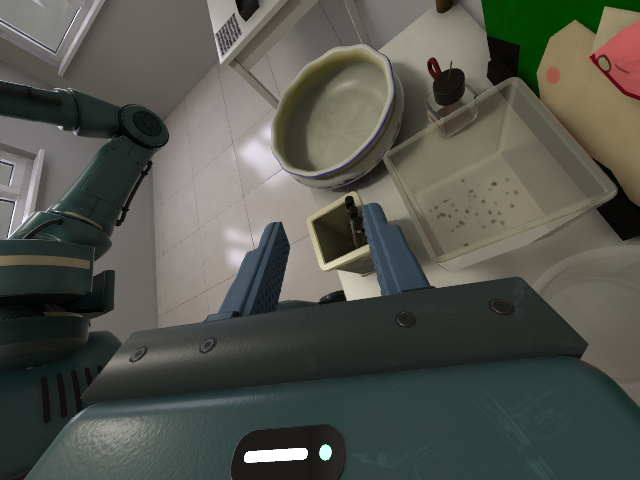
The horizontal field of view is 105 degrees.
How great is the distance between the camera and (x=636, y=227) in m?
0.20

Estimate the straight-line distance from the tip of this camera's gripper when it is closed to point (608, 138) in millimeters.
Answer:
253

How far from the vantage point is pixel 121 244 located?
237.9cm

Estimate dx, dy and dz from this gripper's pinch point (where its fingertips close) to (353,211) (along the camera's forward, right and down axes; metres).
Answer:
(0.061, 0.027, -0.017)

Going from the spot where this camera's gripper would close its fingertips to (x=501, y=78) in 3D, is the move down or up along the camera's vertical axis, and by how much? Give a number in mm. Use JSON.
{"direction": "up", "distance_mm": 175}

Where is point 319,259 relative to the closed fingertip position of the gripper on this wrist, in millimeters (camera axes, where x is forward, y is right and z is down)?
(99, -3, 28)

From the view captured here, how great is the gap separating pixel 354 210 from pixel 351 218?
11 millimetres

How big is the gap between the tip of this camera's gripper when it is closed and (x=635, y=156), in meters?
0.25

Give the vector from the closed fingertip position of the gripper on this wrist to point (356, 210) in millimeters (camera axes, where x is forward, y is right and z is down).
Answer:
(61, 29, -18)

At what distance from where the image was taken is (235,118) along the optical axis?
2326mm

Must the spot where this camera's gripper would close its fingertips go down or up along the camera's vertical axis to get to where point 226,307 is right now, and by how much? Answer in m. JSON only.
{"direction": "down", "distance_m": 0.034}

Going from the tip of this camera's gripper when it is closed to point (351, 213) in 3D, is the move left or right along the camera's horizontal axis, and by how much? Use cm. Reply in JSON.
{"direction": "right", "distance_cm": 2.5}

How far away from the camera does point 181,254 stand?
2.36m

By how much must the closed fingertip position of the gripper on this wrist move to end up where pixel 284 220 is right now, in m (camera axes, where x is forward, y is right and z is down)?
(1.617, -0.259, -0.133)

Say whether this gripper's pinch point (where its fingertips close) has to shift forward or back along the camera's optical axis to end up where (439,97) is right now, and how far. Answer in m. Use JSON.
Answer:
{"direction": "forward", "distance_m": 0.119}

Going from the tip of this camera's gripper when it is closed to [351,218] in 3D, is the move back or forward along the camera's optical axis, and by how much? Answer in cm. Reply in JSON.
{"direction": "forward", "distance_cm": 7.1}

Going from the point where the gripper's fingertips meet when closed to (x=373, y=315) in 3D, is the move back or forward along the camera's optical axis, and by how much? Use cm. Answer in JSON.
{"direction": "back", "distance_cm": 9.2}

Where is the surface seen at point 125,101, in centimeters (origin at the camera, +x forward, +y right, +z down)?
(280.5, -222.5, -158.5)
